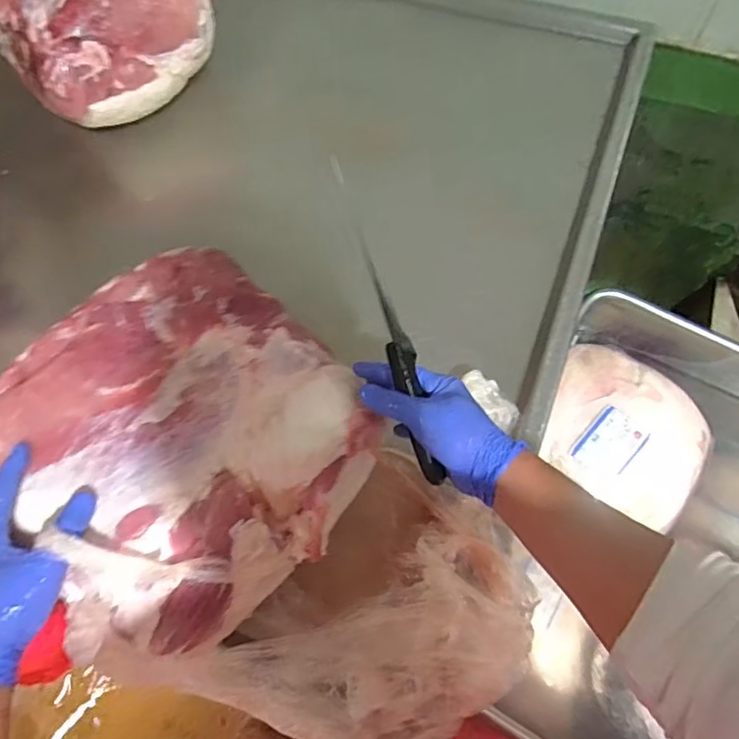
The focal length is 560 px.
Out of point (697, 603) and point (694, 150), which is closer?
point (697, 603)

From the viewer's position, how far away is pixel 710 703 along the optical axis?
32.6 cm

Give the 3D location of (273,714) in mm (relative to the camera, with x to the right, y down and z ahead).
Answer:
(-91, 325, 526)

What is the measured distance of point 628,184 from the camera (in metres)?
1.325

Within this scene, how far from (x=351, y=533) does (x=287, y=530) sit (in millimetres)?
164

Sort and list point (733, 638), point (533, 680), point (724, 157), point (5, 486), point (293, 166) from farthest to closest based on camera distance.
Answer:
point (724, 157)
point (293, 166)
point (533, 680)
point (5, 486)
point (733, 638)

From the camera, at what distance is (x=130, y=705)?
50.10 inches

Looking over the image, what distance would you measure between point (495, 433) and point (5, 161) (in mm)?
869

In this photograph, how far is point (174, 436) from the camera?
0.495 meters

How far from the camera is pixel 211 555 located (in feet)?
1.491

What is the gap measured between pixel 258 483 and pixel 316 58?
0.730 meters

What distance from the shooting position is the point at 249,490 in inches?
19.35

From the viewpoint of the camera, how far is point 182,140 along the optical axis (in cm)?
97.2

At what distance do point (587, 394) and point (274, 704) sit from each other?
0.655 metres

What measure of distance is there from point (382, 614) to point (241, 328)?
320 mm

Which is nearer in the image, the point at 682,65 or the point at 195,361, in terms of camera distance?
the point at 195,361

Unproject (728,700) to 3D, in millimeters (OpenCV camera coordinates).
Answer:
(206, 190, 320)

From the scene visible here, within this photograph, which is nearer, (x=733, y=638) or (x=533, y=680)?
(x=733, y=638)

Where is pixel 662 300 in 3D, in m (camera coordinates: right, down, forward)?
(0.793, -0.187, 1.508)

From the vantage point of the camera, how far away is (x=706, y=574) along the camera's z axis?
0.347 m

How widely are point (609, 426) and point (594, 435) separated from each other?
26 millimetres

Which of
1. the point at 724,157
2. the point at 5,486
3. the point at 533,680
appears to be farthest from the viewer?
the point at 724,157

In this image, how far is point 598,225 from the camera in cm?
77.3
